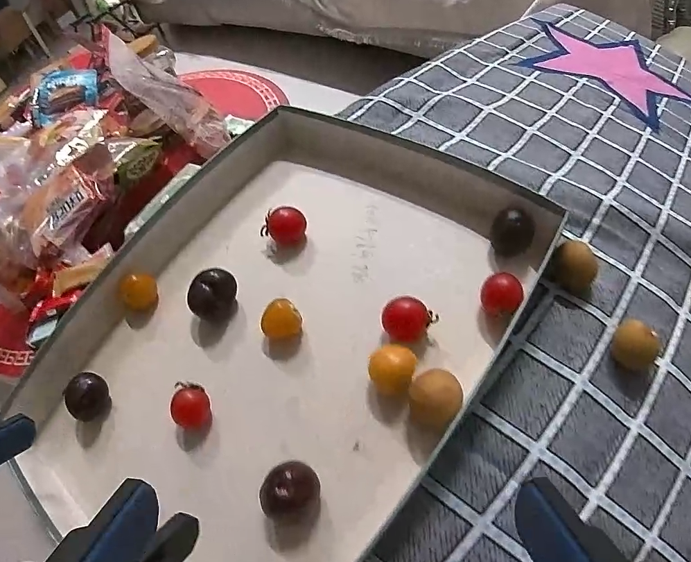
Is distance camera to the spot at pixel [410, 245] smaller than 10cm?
no
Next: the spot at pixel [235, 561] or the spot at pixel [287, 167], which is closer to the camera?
the spot at pixel [235, 561]
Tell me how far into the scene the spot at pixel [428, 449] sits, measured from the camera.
17.9cm
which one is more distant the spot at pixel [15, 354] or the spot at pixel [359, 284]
the spot at pixel [15, 354]
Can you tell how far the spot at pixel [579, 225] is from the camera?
24.2cm
